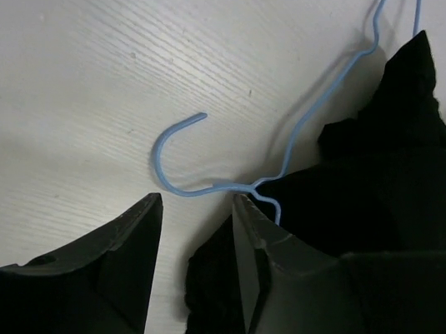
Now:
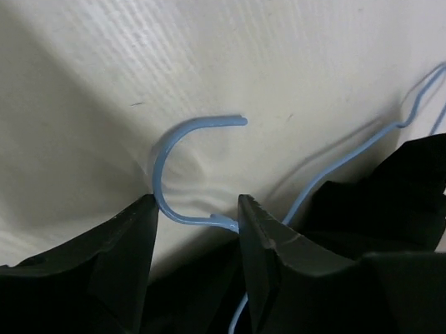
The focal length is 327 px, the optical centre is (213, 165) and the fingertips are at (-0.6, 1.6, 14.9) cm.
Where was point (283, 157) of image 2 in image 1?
[262, 122]
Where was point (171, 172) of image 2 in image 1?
[172, 165]
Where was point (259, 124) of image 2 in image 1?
[226, 108]
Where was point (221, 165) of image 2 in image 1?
[212, 147]
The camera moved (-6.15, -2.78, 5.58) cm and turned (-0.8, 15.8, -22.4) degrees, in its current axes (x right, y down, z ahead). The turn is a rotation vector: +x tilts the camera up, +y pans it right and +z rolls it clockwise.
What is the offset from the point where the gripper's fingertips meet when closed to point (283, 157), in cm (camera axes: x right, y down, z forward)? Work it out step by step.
Same point in image 1: (262, 122)
Lens distortion: small
Without the rotation = (262, 122) rotated by (0.8, -15.8, 22.4) degrees = (187, 122)
Disparity in x = 187 - 283 = -96 px
Pixels from centre = 187 - 213 = -26 px
Depth = (focal length * move right - pixels from centre * move ahead) / disparity = (327 * (-6.15) - (-26) * 5.58) / (-96) = (-2011.05 - (-145.08)) / (-96) = -1865.97 / (-96) = 19.4 cm
Right of the camera = (x - centre x) * depth / focal length = (283 - 213) * 19.4 / 327 = 4.2 cm
Down from the camera = (y - centre y) * depth / focal length = (157 - 165) * 19.4 / 327 = -0.5 cm
From the fingertips = (right, down, depth) - fingertips = (4.2, -0.5, 19.4) - (-0.6, 1.6, 14.9) = (4.8, -2.1, 4.5) cm
Is that point where the fingertips would close? no
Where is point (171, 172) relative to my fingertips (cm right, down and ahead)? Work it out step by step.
Same point in image 1: (172, 165)
Lens distortion: small
Without the rotation = (172, 165) rotated by (0.8, -15.8, 22.4) degrees = (81, 125)
Disparity in x = 81 - 171 = -90 px
Pixels from centre = 81 - 213 = -132 px
Depth = (focal length * move right - pixels from centre * move ahead) / disparity = (327 * (-6.15) - (-132) * 5.58) / (-90) = (-2011.05 - (-736.56)) / (-90) = -1274.49 / (-90) = 14.2 cm
Right of the camera = (x - centre x) * depth / focal length = (171 - 213) * 14.2 / 327 = -1.8 cm
Down from the camera = (y - centre y) * depth / focal length = (172 - 165) * 14.2 / 327 = 0.3 cm
From the fingertips = (right, down, depth) - fingertips = (-1.8, 0.3, 14.2) - (-0.6, 1.6, 14.9) = (-1.2, -1.3, -0.7) cm
Is that point where the fingertips would close? maybe
